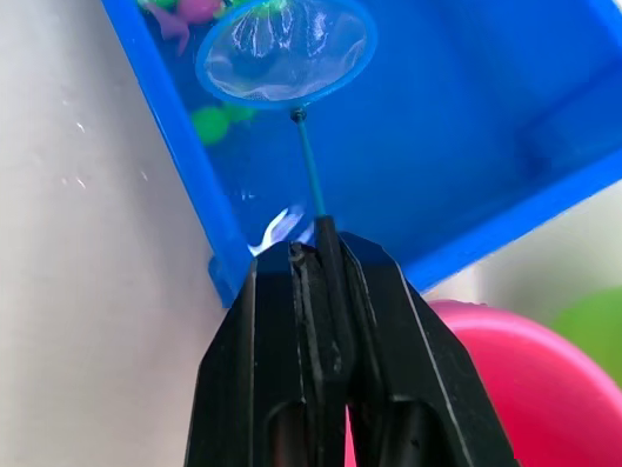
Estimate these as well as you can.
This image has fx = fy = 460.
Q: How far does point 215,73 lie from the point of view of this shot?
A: It's 173 mm away.
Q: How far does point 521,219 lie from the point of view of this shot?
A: It's 161 mm away.
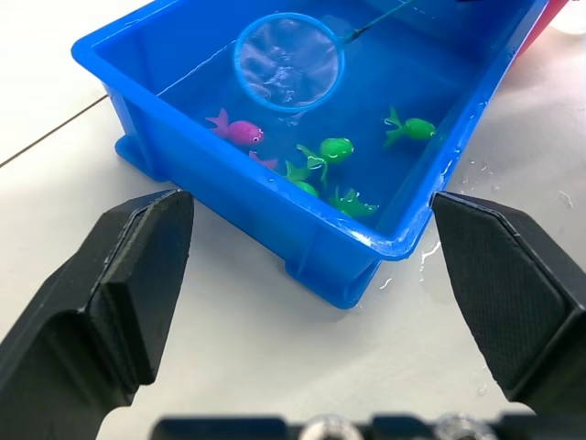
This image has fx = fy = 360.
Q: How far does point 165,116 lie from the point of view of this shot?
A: It's 166 mm away.
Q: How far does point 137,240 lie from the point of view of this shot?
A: It's 65 mm away.
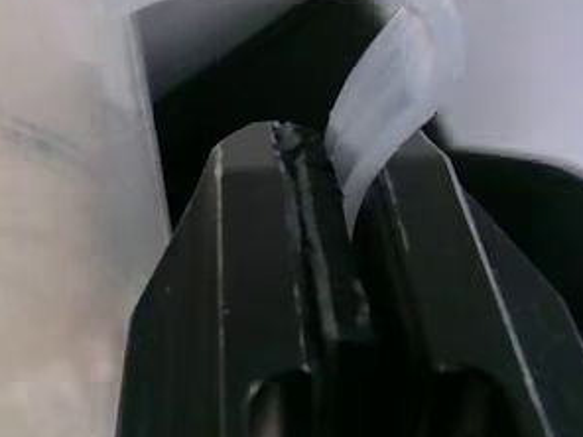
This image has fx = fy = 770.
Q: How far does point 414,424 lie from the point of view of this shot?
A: It's 62 mm away.
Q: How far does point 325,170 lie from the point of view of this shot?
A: It's 74 mm away.
